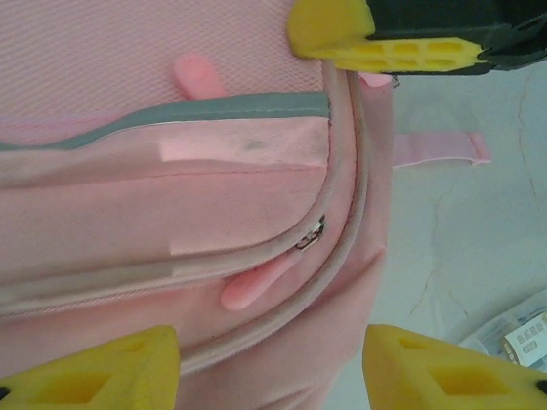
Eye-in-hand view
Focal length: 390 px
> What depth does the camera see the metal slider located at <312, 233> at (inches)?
Close to 5.5 inches.
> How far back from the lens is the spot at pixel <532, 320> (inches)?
About 10.2 inches from the camera.
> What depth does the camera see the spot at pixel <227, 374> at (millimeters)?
The spot at pixel <227, 374> sits about 137 millimeters away.
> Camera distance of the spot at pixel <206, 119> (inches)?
4.5 inches or so.
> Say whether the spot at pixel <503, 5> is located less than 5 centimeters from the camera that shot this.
Nope
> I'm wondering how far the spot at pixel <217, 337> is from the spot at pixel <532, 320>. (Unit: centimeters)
Close to 23.6 centimeters.
